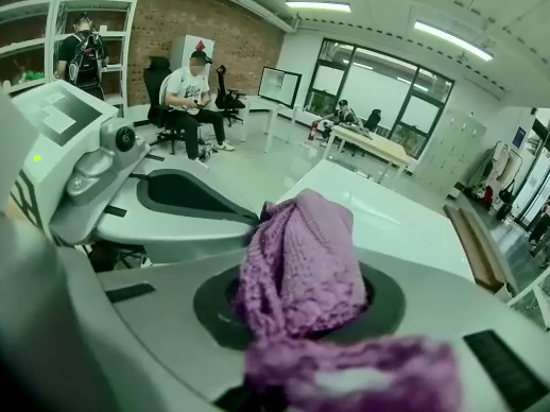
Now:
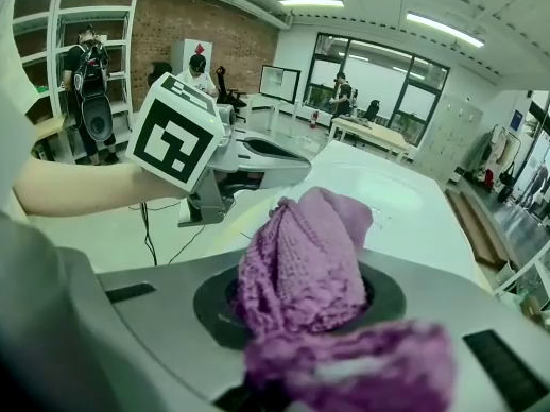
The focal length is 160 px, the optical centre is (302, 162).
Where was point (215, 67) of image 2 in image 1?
[215, 65]
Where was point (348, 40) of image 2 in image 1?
[354, 48]
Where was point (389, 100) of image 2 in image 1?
[391, 110]
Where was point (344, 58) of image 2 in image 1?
[348, 66]
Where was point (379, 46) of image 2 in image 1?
[384, 55]
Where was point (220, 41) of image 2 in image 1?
[223, 40]
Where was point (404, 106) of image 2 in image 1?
[406, 118]
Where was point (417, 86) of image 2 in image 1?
[421, 98]
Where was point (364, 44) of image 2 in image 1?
[369, 52]
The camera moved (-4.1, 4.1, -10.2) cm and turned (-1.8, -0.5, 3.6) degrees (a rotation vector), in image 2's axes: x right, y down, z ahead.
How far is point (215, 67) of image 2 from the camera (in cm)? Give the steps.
Match in image 1: (215, 65)
Lens distortion: too large to triangulate
Estimated depth ≈ 293.7 cm
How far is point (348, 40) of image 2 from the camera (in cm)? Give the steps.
Match in image 1: (354, 48)
Lens distortion: too large to triangulate
Estimated depth ≈ 355.7 cm
